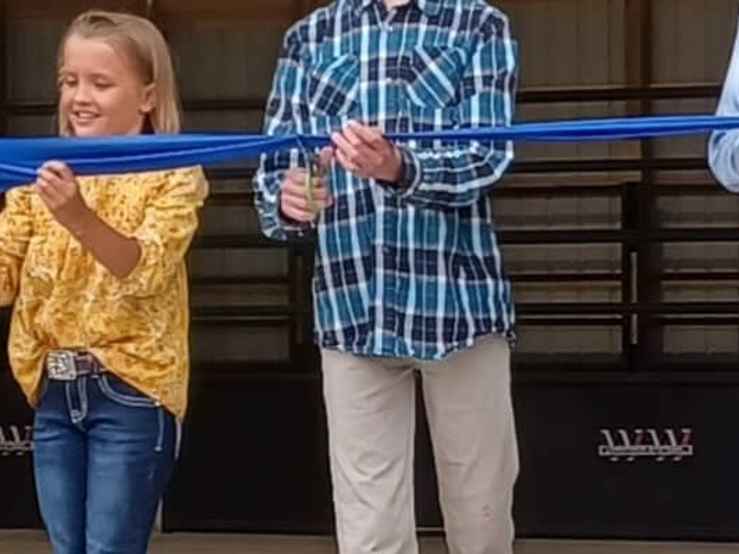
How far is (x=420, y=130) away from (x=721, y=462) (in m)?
8.20

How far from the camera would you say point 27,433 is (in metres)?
14.1

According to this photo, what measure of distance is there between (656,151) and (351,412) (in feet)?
47.9

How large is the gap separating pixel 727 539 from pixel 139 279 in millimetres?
8053

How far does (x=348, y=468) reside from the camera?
4.69 m

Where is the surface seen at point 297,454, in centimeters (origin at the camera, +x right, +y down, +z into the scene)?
(-31, 76, 1362)

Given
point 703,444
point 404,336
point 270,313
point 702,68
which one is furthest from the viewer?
point 702,68

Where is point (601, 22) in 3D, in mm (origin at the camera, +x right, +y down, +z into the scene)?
(1440, -1575, 19763)

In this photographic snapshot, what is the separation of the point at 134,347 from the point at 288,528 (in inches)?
346

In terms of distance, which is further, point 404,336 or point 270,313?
point 270,313

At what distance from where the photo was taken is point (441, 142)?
181 inches

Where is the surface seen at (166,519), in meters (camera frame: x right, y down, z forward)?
(-0.89, 1.06, 13.86)

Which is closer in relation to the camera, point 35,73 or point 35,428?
point 35,428

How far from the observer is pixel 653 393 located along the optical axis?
12.8 meters

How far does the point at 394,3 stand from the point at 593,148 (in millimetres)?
14791

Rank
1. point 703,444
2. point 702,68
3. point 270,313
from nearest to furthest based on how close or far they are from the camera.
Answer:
point 703,444 → point 270,313 → point 702,68

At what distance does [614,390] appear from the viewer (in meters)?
12.8

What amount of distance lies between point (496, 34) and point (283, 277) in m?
15.2

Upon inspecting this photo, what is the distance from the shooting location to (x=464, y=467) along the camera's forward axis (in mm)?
4757

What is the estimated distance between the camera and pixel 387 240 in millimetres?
4663

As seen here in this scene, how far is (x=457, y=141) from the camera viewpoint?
461 cm

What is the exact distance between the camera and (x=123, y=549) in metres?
4.77
